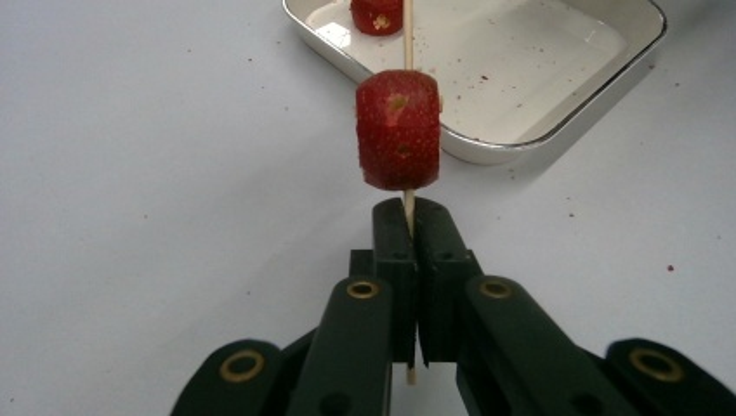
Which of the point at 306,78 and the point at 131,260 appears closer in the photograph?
the point at 131,260

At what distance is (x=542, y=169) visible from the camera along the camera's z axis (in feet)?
0.50

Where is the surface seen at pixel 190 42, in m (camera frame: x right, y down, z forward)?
(-0.090, -0.085, 0.191)

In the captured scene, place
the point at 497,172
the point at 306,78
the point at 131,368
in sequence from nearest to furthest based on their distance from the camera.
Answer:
the point at 131,368
the point at 497,172
the point at 306,78

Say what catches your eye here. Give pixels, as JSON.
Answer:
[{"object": "thin wooden skewer", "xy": [408, 39]}]

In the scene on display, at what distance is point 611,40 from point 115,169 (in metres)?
0.25

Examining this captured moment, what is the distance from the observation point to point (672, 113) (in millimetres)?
173

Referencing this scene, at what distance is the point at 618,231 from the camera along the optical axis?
139 mm

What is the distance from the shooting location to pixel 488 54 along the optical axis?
0.19 metres

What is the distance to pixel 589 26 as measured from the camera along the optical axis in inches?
8.00

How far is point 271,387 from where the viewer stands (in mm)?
52

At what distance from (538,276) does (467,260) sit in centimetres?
6.9

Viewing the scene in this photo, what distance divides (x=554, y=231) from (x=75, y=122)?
0.20m

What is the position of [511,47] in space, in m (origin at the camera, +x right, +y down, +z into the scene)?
(0.074, -0.082, 0.191)

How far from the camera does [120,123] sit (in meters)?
0.16

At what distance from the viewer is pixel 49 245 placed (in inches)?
5.13

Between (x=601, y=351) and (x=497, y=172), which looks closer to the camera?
(x=601, y=351)

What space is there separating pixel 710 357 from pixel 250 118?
18.5 cm
